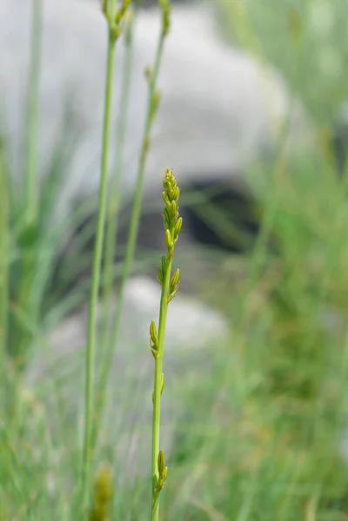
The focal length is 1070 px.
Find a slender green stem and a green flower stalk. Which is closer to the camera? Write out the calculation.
Slender green stem: pixel (96, 262), depth ≈ 73.2 cm
Green flower stalk: pixel (160, 336), depth ≈ 60.3 cm
Depths: 60.3 < 73.2
Answer: green flower stalk
